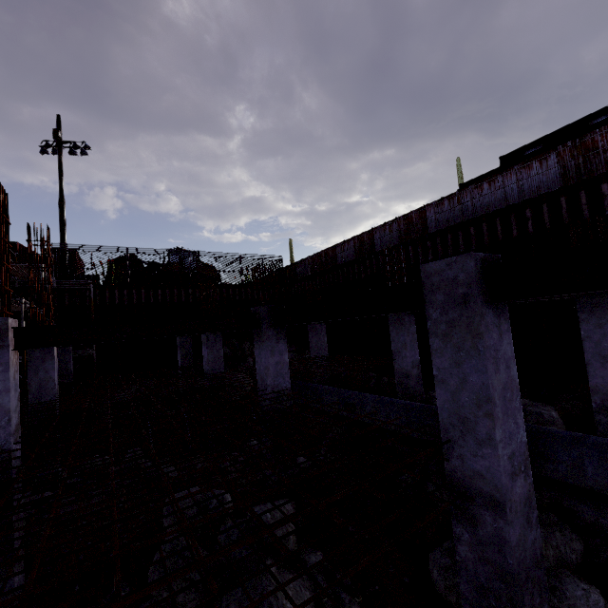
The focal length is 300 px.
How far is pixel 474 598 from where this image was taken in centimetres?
319

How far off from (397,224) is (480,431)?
17.3 m

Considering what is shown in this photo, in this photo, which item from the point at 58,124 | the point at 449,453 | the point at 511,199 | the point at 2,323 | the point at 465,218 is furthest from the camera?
the point at 58,124

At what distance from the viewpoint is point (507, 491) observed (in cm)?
294

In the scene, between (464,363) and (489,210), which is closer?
(464,363)

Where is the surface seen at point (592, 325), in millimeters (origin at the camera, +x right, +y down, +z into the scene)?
(5757, 427, 6070)

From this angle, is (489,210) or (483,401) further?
(489,210)

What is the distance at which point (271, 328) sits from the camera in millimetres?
7312

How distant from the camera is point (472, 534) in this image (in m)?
3.18

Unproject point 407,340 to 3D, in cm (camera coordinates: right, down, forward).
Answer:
(336, 119, 992)

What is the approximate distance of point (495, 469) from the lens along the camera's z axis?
2.96 meters

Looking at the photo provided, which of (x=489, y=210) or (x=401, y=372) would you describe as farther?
(x=489, y=210)

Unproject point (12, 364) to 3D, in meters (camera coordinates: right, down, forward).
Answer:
(-4.73, 0.98, 4.94)

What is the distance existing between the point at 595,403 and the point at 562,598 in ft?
11.9

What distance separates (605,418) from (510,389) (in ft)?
15.9

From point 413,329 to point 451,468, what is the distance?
7194 millimetres

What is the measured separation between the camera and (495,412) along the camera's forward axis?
2977 mm

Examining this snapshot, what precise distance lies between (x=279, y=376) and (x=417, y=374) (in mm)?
5141

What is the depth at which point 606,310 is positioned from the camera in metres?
5.89

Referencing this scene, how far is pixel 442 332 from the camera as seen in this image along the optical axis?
11.1 feet

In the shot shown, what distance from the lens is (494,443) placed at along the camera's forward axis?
296 centimetres

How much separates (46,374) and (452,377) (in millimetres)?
10677

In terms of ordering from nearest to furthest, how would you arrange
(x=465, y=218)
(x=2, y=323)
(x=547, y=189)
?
(x=2, y=323)
(x=547, y=189)
(x=465, y=218)
